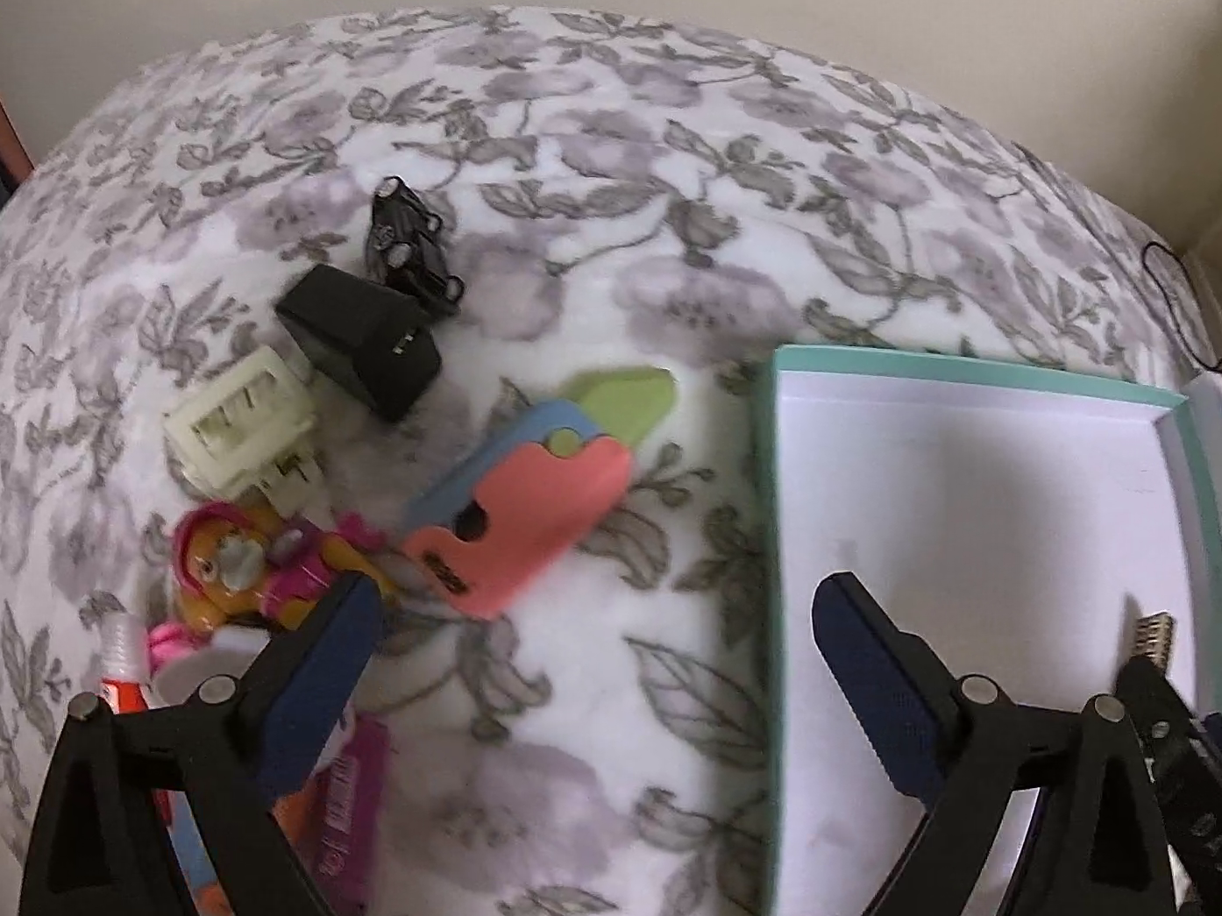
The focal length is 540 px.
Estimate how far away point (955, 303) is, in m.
0.208
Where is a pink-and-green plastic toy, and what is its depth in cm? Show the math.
Pixel: (531, 500)
Endpoints: (502, 428), (594, 527)
Size in the image = √((594 − 502)² + (527 − 428)²) = 135 px
Physical size ≈ 4.1 cm
Distance = focal length × physical size / size in the image = 540 × 4.1 / 135 = 16.4 cm
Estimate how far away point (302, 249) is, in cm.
22.0
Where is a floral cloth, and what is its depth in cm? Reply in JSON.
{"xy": [685, 175], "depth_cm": 23.5}
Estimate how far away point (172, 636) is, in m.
0.131
